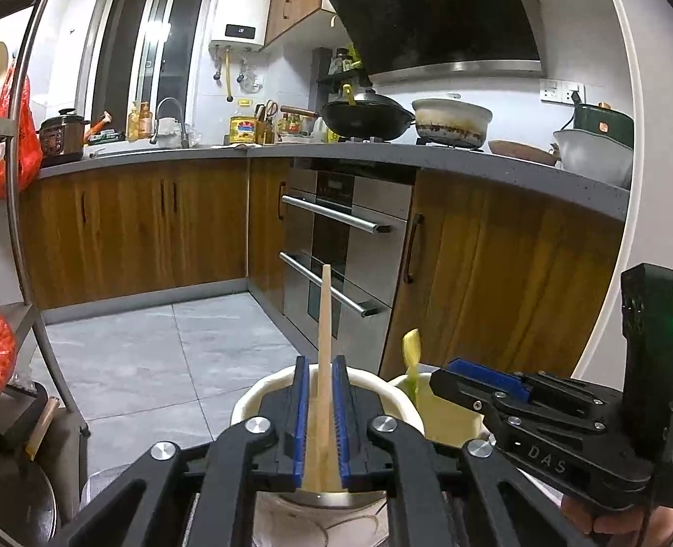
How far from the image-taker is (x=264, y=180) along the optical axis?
4.182ft

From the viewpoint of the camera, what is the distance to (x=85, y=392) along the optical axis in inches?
29.52

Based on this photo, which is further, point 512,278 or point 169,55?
point 169,55

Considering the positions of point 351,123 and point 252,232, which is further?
point 252,232

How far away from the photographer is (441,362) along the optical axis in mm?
592

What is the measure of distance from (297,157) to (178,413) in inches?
37.83

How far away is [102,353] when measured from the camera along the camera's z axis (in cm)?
96.8

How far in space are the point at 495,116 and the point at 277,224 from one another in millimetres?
964

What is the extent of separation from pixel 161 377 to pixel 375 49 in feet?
5.435

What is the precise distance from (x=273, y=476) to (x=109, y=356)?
4.336 feet

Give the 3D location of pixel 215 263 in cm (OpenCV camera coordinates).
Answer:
(-62.8, -6.0, 149.2)

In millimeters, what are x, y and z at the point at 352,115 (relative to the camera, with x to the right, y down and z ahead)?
(64, -566, 983)

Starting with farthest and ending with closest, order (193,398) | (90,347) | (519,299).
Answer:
(90,347)
(193,398)
(519,299)

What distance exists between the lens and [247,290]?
5.406 ft

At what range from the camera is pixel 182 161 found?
48.01 inches

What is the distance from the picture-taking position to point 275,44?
1.503 meters

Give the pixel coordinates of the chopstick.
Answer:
[323, 359]

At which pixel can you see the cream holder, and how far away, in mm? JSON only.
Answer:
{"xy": [321, 537], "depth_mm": 90}

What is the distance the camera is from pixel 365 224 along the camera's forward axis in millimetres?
677
